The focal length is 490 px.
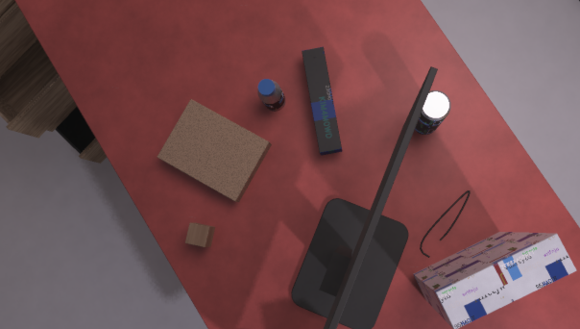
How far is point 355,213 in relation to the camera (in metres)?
0.929

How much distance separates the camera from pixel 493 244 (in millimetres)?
792

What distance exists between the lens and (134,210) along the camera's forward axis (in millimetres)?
1958

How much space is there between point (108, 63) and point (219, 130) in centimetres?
28.5

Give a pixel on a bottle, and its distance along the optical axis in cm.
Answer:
[271, 94], 89.8 cm

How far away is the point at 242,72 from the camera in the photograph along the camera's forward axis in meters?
1.006

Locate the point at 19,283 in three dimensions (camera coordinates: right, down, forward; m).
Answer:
(-1.041, 0.461, 1.982)

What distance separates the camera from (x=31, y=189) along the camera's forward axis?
2026mm

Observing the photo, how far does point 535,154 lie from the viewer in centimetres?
177.7

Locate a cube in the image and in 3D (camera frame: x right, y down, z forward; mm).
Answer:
(200, 235), at (-167, 133, 935)

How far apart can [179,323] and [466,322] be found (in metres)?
1.457

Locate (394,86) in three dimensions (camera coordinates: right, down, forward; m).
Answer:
(0.207, -0.155, 0.961)

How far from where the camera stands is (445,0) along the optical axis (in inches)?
74.76

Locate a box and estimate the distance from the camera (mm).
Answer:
(493, 274), 639 mm

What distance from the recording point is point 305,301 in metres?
0.921
